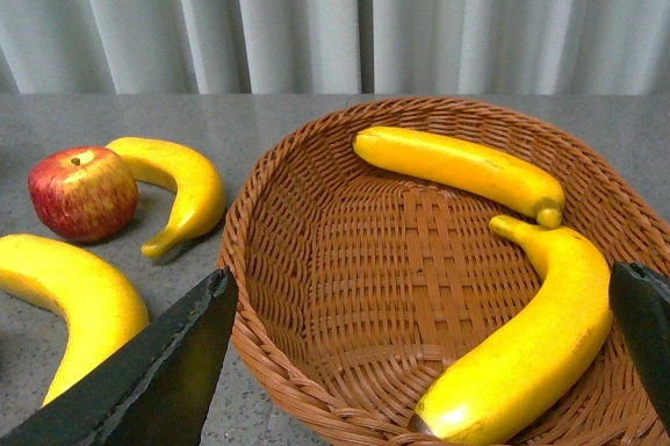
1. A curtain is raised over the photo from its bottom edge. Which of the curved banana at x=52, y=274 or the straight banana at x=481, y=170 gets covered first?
The curved banana.
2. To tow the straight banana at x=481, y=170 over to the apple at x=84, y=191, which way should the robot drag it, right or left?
Left.
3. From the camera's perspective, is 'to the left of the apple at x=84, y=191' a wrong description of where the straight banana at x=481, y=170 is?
Yes.
